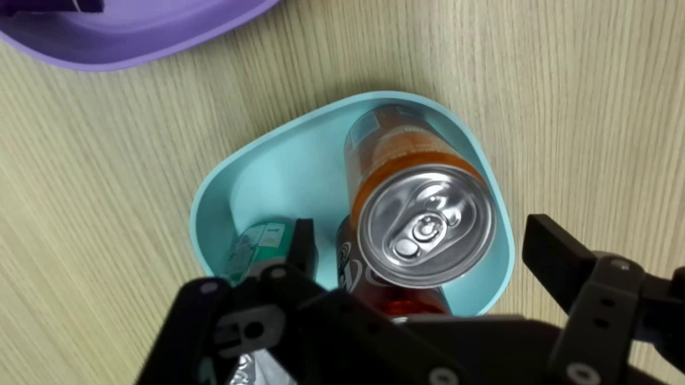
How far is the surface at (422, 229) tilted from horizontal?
7°
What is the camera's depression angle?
64°
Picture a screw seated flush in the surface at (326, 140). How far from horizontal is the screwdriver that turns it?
89°
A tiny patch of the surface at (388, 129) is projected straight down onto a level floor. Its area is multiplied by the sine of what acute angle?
1°
